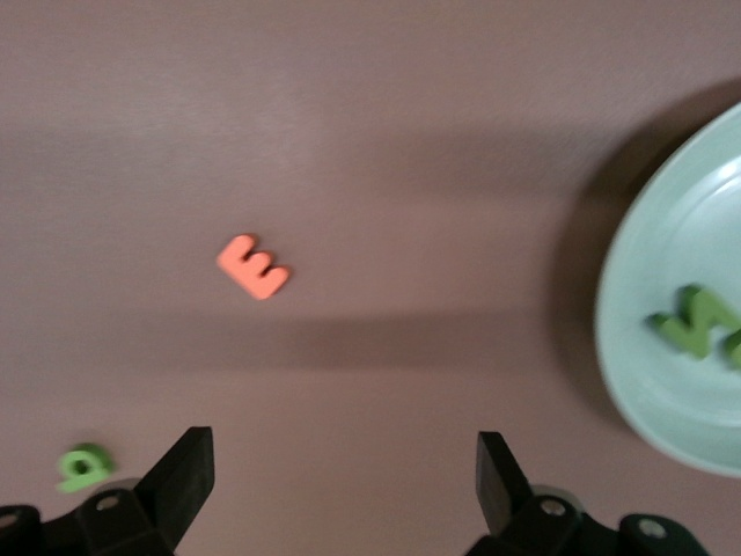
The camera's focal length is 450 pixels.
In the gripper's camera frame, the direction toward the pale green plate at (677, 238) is up.
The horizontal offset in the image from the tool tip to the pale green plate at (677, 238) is 159 mm right.
